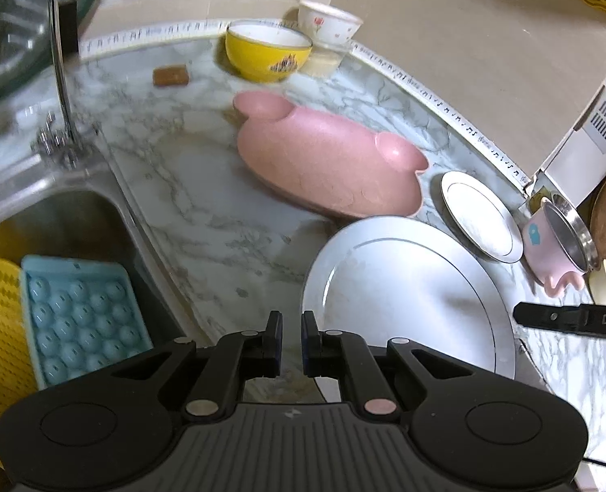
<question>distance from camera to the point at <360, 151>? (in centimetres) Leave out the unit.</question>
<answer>34.6</answer>
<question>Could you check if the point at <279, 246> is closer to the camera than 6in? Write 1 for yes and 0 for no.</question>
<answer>0</answer>
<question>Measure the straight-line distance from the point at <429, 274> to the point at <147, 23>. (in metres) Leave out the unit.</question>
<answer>0.460</answer>
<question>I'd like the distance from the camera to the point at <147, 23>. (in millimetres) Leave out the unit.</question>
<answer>295</answer>
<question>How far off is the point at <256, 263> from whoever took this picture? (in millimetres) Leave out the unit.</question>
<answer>235</answer>
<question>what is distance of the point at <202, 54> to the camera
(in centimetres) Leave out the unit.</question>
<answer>39.1</answer>
